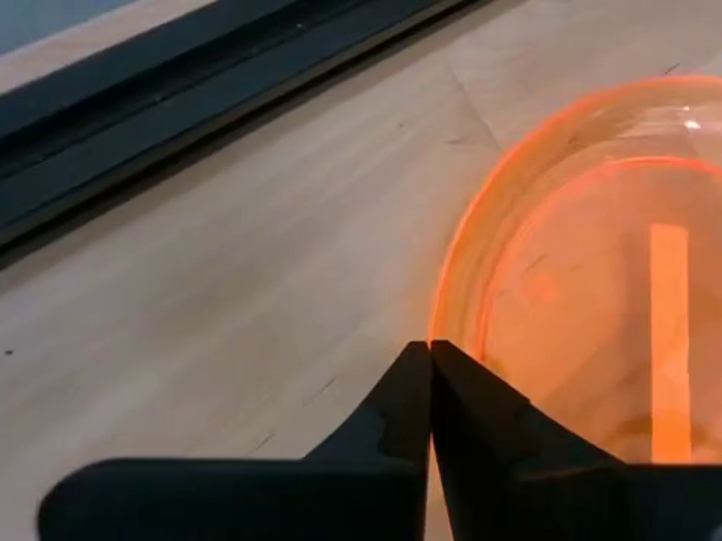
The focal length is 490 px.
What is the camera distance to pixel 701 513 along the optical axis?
34mm

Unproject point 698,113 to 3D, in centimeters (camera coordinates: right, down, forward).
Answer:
(10.8, -5.0, 15.0)

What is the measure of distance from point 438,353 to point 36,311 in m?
0.079

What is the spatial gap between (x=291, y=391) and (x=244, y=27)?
7.7cm

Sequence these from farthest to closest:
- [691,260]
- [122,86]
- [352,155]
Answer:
[691,260] → [352,155] → [122,86]

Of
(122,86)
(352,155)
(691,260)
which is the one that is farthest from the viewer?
(691,260)

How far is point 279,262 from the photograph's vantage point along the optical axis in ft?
0.362

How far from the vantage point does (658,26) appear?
0.494 feet

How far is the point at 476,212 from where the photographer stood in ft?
0.411

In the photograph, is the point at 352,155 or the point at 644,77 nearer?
the point at 352,155

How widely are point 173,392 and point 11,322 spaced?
33 mm

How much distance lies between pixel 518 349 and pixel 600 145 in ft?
0.215

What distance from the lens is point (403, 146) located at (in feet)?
0.399

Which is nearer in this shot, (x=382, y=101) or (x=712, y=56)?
(x=382, y=101)

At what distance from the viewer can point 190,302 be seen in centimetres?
10.4

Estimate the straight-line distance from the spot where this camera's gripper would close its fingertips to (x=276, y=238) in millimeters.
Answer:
43

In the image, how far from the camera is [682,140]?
147 mm

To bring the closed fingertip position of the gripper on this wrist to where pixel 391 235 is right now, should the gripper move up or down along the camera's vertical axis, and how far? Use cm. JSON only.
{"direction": "up", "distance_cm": 2.9}

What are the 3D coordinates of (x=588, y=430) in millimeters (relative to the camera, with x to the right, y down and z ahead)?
(61, 43, 127)

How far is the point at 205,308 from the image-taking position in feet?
0.345

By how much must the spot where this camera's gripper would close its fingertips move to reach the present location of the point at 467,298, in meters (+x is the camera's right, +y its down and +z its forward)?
(0.012, -0.013, 0.013)

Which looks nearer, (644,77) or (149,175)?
(149,175)

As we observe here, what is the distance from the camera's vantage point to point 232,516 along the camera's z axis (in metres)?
0.036

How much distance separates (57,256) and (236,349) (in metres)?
0.040

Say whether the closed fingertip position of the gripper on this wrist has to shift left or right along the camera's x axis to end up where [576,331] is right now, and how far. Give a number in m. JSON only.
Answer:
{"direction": "right", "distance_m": 0.044}

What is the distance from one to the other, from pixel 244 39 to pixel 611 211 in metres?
0.107

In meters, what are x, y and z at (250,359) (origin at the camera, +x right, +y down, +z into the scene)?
(-0.024, 0.019, 0.107)
